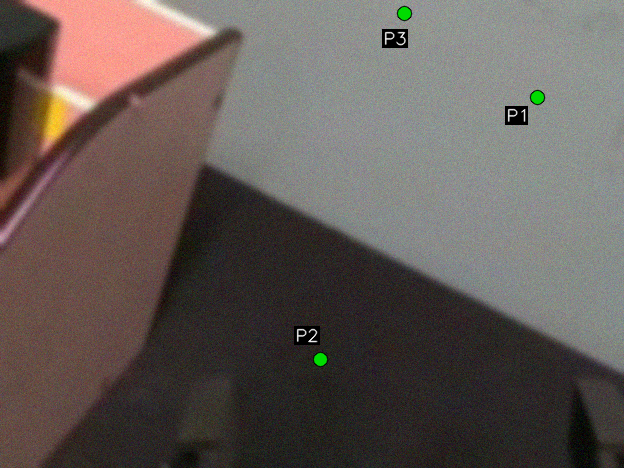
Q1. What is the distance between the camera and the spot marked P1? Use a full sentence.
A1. The z-distance from the camera to the spot marked P1 is 39.6 centimeters.

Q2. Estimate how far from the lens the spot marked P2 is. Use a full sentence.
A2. In this image, the depth of the spot marked P2 is roughly 36.3 centimeters.

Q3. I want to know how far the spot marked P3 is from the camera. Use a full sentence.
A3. The depth of the spot marked P3 is 40.0 centimeters.

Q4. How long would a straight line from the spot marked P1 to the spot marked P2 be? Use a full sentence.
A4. The distance separating the spot marked P1 and the spot marked P2 is roughly 16.0 centimeters.

